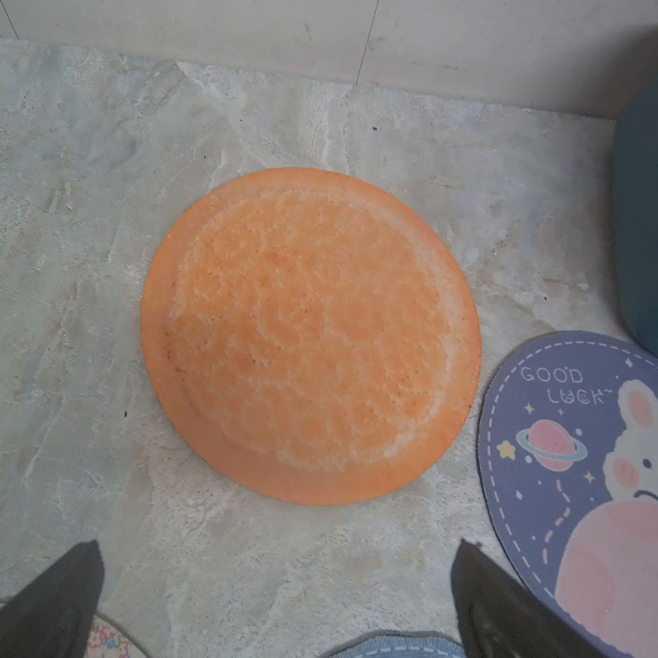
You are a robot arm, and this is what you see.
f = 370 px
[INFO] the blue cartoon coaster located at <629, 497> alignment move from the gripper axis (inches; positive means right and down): 8, 3
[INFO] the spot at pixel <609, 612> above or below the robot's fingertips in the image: below
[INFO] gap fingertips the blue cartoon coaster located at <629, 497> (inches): 9
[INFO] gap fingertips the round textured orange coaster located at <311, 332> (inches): 6
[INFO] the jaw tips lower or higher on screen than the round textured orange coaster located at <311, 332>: lower
